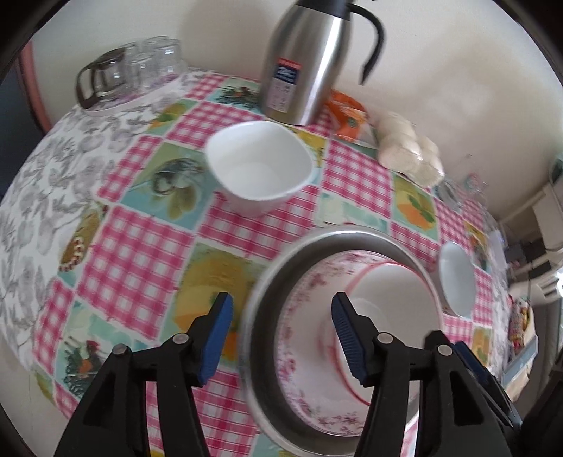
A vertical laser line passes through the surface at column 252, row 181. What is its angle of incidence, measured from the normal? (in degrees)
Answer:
2
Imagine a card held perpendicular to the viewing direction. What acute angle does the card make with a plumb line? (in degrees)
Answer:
61
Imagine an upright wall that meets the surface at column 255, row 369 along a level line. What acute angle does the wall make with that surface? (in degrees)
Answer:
75
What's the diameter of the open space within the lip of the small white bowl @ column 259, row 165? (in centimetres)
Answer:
10.7
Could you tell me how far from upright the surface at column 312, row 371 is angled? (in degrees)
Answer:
85
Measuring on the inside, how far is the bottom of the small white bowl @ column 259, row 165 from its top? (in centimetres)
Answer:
5.8
